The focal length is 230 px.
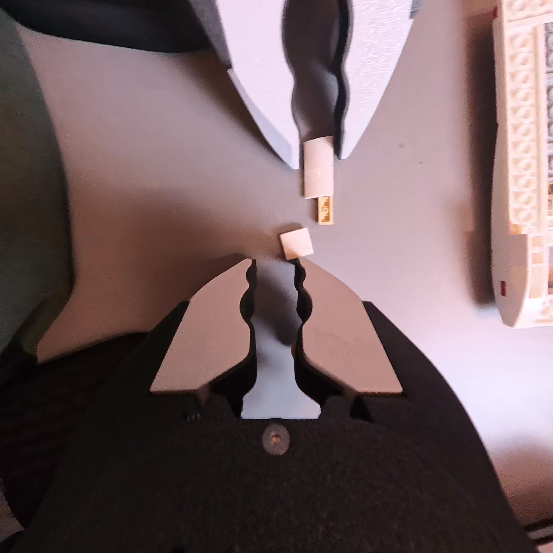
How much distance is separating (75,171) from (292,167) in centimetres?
15.3

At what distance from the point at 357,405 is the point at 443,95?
16.4cm

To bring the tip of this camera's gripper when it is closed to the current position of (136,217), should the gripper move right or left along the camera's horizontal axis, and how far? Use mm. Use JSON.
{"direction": "left", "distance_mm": 95}

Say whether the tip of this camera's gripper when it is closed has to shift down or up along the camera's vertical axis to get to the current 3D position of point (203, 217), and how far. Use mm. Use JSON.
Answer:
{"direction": "up", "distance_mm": 30}

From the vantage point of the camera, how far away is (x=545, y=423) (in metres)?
0.14

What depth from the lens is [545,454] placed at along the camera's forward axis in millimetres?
137

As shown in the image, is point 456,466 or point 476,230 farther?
point 476,230

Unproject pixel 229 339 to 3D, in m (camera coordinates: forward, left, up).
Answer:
(0.078, 0.016, -0.021)

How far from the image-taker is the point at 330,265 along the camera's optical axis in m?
0.14

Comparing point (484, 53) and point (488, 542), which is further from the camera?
point (484, 53)

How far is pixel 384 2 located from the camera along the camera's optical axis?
3.26 inches

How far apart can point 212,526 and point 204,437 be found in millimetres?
14

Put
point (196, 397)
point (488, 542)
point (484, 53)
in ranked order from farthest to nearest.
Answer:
point (484, 53) → point (196, 397) → point (488, 542)

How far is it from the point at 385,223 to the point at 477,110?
7.4 cm

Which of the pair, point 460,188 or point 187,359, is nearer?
point 187,359

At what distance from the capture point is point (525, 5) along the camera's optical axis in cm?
10.8

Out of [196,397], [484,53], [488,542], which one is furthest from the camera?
[484,53]

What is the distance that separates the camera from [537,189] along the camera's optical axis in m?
0.11

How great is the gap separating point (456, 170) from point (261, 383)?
6.90 inches

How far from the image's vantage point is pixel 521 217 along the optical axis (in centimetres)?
11.6

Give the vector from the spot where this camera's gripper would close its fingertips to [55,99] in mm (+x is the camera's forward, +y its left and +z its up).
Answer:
(15, 152, 113)

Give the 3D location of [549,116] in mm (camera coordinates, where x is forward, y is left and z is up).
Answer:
(113, -133, 78)

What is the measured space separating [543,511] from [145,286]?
28.8 cm

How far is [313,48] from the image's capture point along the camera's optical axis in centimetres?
13.4

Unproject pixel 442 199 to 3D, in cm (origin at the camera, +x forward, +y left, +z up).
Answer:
(13.2, -9.5, 4.4)

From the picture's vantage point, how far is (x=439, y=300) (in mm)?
138

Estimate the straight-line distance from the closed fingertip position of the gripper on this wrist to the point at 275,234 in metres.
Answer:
0.02
